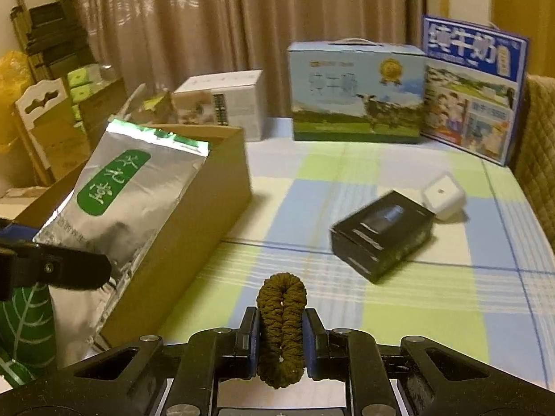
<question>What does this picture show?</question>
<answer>It shows a gripper holding a dark, knotted rope-like object over a table with a checked cloth and several boxes and packages on it.</answer>
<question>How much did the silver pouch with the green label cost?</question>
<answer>I can't tell what it cost from the photo.</answer>
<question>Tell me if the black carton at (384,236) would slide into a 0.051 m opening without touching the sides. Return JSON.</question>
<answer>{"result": false}</answer>
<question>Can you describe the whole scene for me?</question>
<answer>A table covered with a pastel checked cloth holds a small black box, a small white object, and several cartons toward the back, with an open cardboard box containing a silver pouch on the left. In the foreground, a black gripper has a dark brownish, braided-looking object between its jaws. Behind the table there are brownish curtains and some clutter off to the left.</answer>
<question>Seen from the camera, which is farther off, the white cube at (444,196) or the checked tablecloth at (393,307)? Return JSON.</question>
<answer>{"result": "white cube"}</answer>
